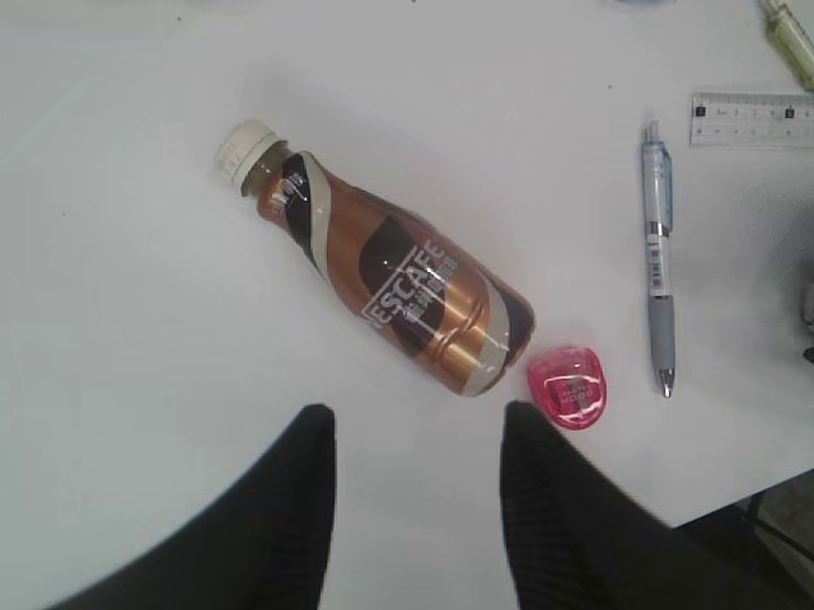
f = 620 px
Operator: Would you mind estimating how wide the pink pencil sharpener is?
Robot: Approximately 3.9 centimeters
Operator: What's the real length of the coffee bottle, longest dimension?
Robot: Approximately 16.4 centimeters
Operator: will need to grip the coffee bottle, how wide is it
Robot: Approximately 5.0 centimeters
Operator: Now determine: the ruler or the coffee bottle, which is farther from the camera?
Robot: The ruler
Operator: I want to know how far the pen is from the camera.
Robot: Approximately 33.9 centimeters
